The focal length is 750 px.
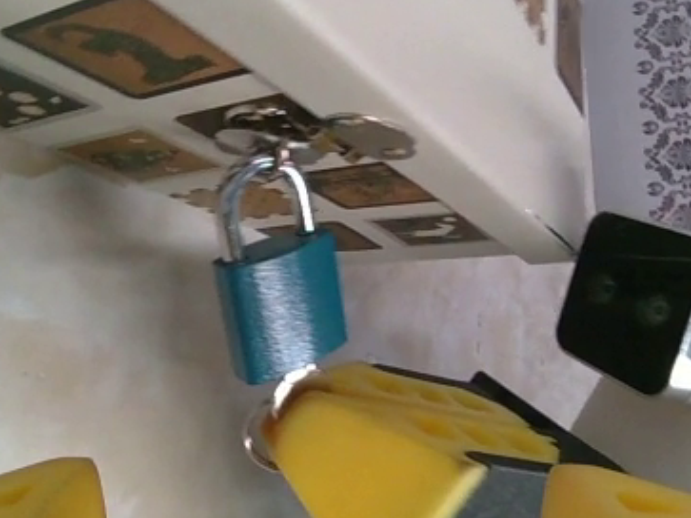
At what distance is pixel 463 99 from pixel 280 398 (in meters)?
0.070

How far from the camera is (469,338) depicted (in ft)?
1.215

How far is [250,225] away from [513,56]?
0.291 feet

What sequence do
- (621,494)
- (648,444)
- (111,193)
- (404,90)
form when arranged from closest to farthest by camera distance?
(621,494)
(404,90)
(111,193)
(648,444)

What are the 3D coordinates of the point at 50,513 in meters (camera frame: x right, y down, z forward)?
(-0.030, 0.026, 0.077)

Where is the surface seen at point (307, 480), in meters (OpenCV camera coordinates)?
(-0.008, 0.043, 0.148)

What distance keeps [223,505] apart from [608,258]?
121mm

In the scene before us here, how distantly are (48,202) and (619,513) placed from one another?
4.94 inches

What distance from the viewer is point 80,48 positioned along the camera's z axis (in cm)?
11.0

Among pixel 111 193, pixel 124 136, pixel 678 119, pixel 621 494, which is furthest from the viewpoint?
pixel 678 119

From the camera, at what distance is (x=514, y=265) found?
447mm

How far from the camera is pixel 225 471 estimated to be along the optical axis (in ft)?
0.664

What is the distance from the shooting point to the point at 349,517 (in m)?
0.145

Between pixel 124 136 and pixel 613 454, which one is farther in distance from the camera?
pixel 613 454

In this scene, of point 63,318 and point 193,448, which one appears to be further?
point 193,448

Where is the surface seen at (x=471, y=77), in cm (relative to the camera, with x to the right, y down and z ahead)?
(2.4, -3.5, 14.4)

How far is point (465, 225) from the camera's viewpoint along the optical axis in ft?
0.621

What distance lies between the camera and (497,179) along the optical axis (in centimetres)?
15.7

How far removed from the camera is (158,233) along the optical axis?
0.605 ft

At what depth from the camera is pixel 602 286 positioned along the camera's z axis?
199 mm

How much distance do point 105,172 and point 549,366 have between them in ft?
1.271

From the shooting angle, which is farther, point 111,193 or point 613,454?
point 613,454

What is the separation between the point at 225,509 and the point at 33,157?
10.6 centimetres
